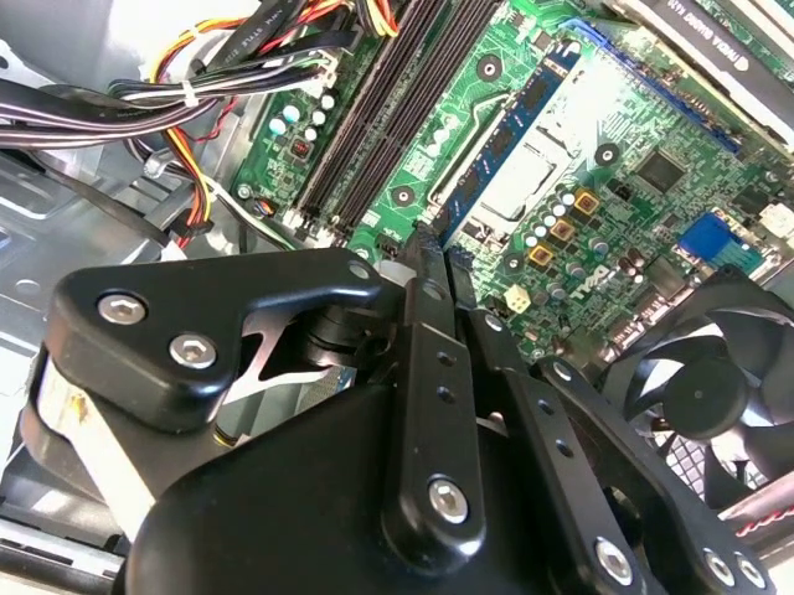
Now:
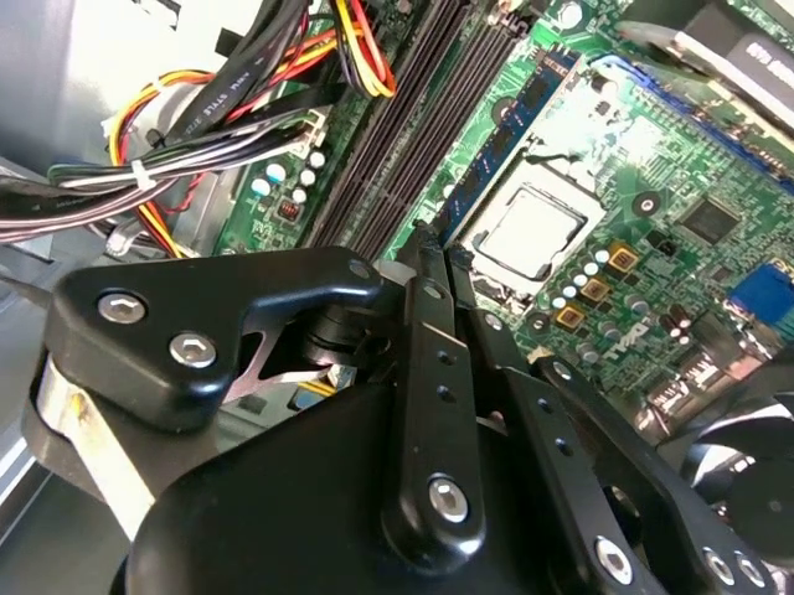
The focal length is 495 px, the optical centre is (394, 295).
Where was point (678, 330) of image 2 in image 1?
[633, 269]
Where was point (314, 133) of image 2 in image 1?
[327, 76]
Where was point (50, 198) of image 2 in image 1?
[112, 109]
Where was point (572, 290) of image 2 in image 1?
[543, 230]
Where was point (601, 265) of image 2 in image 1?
[567, 208]
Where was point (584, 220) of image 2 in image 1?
[554, 166]
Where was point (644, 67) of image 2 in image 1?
[599, 27]
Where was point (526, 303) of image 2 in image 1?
[503, 242]
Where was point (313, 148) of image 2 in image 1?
[325, 90]
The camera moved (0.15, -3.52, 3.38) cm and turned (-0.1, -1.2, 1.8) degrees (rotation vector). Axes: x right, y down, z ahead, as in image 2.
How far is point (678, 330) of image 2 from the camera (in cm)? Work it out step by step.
Same point in image 1: (633, 269)
Lens distortion: small
Corrected for the turn = (633, 269) rotated by (0.1, 1.2, -1.8) degrees = (645, 260)
Parallax in y = 260 − 330 = -70 px
Pixels from centre = 260 − 295 = -35 px
Depth = (focal length × move down − pixels from centre × move ahead) ÷ parallax = (495 × (-3.52) − (-35) × 3.38) ÷ (-70) = (-1742.4 − (-118.3)) ÷ (-70) = -1624.1 ÷ (-70) = 23.2 cm
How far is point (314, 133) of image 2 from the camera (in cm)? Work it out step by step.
Same point in image 1: (327, 76)
Lens distortion: small
Corrected for the turn = (327, 76) rotated by (0.1, 1.2, -1.8) degrees = (331, 78)
Parallax in y = 78 − 133 = -55 px
Pixels from centre = 78 − 295 = -217 px
Depth = (focal length × move down − pixels from centre × move ahead) ÷ parallax = (495 × (-3.52) − (-217) × 3.38) ÷ (-55) = (-1742.4 − (-733.46)) ÷ (-55) = -1008.94 ÷ (-55) = 18.3 cm
